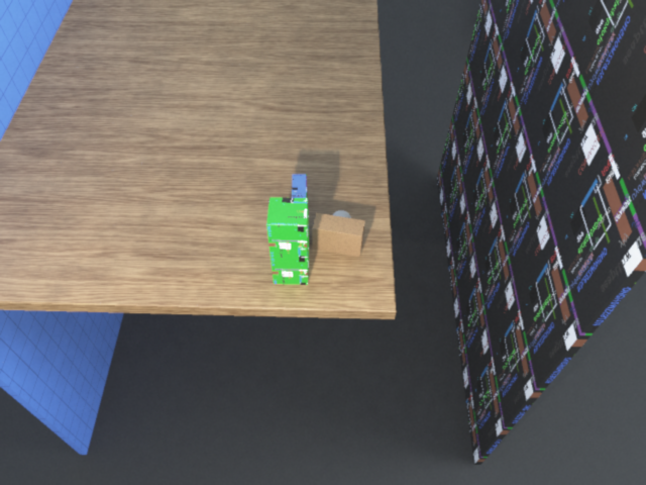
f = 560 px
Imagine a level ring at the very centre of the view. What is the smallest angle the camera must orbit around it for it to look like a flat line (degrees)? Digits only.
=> 54
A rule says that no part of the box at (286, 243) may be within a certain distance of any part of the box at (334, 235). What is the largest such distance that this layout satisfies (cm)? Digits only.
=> 2.4
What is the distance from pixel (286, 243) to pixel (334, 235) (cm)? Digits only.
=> 13.0
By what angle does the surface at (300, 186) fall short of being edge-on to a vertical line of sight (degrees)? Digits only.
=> 90
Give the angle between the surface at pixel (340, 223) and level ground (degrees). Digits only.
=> 0
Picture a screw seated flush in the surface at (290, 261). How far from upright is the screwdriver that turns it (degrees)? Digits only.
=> 90
